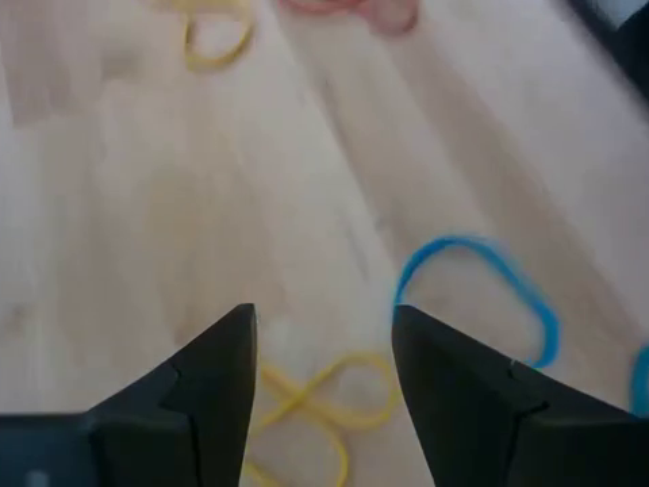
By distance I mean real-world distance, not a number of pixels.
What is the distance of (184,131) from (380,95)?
9.2cm

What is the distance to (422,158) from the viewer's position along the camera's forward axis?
0.642 ft

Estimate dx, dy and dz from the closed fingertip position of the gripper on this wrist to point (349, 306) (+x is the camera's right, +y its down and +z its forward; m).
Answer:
(0.009, 0.004, 0.058)

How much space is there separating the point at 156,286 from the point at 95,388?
4.2 cm

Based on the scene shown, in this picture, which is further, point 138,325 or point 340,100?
point 340,100

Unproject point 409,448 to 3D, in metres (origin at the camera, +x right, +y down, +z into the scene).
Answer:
(0.029, 0.070, 0.151)

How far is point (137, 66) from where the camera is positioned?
0.666 ft

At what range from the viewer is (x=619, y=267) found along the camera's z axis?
183 mm

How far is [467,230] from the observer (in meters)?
0.18

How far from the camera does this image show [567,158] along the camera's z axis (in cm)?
20.1

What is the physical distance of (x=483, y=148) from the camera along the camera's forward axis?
0.20 metres

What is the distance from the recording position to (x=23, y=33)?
205 millimetres

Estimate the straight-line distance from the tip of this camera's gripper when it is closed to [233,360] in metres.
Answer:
0.04

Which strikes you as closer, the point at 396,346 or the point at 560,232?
the point at 396,346

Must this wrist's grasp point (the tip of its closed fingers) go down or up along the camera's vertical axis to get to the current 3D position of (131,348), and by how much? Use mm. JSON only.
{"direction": "down", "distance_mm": 19}

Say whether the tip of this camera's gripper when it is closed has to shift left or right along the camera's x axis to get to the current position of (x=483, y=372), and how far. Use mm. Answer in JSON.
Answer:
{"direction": "right", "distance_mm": 25}

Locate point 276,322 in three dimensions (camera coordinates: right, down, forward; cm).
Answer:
(-1.8, 3.0, 16.3)

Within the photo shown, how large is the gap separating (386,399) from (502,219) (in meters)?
0.09

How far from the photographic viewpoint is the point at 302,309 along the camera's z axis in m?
0.17

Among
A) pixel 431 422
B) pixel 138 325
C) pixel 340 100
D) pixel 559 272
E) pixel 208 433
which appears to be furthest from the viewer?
pixel 340 100

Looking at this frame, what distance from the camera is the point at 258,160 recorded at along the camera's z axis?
189 millimetres

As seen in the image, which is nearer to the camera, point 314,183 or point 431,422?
point 431,422

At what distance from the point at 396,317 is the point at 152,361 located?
3.80 inches

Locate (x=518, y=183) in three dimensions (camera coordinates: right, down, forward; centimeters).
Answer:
(8.2, -2.6, 19.5)

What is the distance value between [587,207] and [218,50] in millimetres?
181

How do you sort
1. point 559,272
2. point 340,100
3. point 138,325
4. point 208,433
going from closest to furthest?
point 208,433 → point 138,325 → point 559,272 → point 340,100

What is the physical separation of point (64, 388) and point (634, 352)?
209mm
